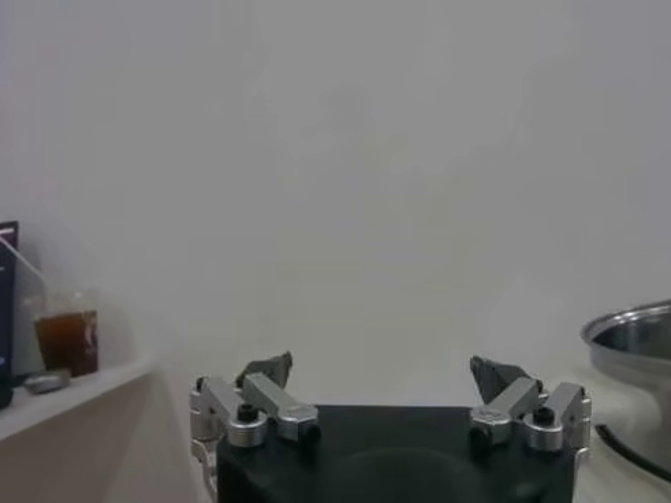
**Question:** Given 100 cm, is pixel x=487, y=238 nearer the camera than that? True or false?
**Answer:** True.

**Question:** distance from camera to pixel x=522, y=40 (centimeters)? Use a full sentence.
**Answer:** The camera sees pixel x=522, y=40 at a depth of 62.4 cm.

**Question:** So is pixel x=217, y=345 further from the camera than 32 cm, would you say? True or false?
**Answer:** True.

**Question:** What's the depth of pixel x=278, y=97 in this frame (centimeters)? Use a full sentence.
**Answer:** Looking through the camera, pixel x=278, y=97 is about 67.8 cm away.

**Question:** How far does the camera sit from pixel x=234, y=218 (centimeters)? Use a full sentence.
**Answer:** Pixel x=234, y=218 lies at roughly 68.9 cm from the camera.

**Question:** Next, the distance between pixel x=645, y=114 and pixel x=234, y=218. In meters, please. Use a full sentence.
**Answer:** The actual distance between pixel x=645, y=114 and pixel x=234, y=218 is close to 0.605 m.

